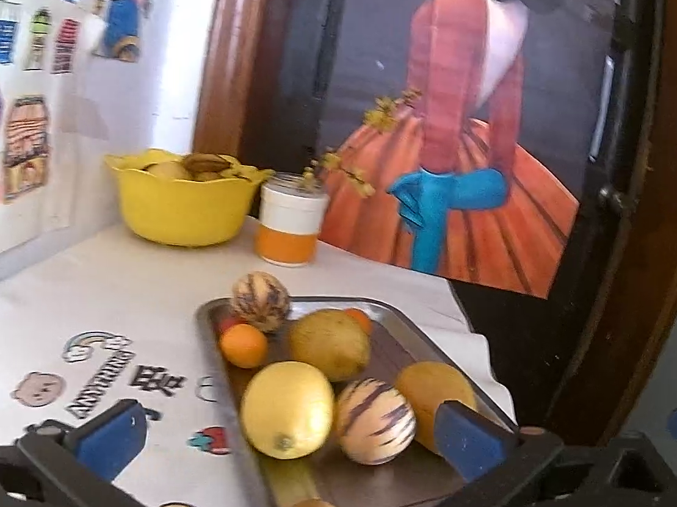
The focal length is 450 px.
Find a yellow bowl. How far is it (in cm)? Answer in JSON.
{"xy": [183, 207], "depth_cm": 50.6}
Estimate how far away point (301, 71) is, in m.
0.804
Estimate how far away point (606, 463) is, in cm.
6.9
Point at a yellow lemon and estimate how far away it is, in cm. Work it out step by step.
Position in the image: (287, 410)
Endpoints: (240, 405), (333, 415)
Apparent size = √((333 - 240)² + (415 - 405)²) = 94 px
Real size ≈ 5.3 cm
Distance from the camera = focal length × real size / apparent size = 450 × 5.3 / 94 = 25.4 cm
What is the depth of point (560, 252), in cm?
89.3
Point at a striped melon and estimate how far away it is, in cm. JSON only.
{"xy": [375, 422], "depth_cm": 24.6}
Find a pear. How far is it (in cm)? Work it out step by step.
Position in the image: (331, 345)
Endpoints: (295, 322), (367, 364)
Apparent size = √((367 - 295)² + (364 - 322)²) = 83 px
Real size ≈ 6.2 cm
Distance from the camera = focal length × real size / apparent size = 450 × 6.2 / 83 = 33.6 cm
